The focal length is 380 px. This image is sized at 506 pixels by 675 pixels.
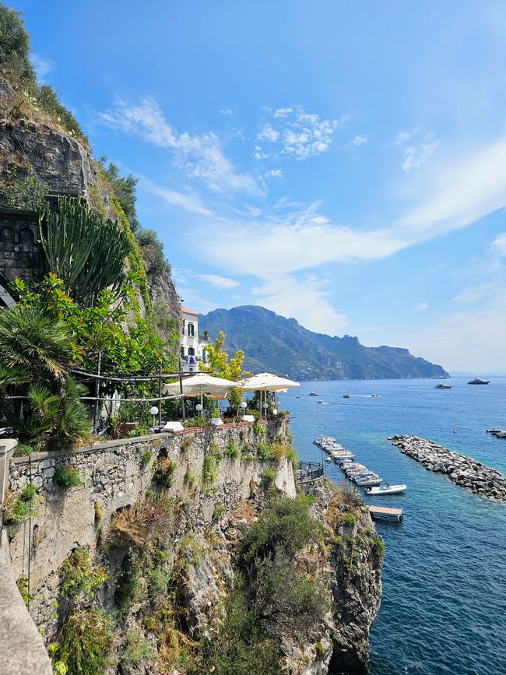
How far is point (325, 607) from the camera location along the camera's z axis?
50.6ft

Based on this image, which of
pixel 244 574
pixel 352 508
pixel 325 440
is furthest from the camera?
pixel 325 440

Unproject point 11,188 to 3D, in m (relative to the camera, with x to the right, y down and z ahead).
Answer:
(-12.90, -7.98, 20.16)

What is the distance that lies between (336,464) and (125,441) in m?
55.3

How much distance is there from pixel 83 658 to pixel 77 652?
211 mm

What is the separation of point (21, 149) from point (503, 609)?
43.1m

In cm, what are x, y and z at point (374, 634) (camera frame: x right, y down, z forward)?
(792, 1942, 2472)

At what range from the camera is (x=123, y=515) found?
1052 cm

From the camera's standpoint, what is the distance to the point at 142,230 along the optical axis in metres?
41.9

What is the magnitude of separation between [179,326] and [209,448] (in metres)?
32.6

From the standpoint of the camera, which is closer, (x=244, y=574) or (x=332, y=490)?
(x=244, y=574)

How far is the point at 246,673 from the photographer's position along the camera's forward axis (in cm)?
1126

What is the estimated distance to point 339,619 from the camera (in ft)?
72.5

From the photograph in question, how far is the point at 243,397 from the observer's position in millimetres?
21125

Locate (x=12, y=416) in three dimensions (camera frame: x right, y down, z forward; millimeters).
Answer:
(-5685, 1880, 8938)

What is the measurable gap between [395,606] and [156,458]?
984 inches

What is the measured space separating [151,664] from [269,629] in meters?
5.75

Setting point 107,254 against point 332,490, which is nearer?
point 107,254

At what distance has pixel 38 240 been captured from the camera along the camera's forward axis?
1399cm

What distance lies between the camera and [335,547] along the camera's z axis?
74.4 ft

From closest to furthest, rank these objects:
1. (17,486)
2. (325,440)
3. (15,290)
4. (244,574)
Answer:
(17,486)
(15,290)
(244,574)
(325,440)

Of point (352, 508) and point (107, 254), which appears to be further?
point (352, 508)

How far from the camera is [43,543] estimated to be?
326 inches
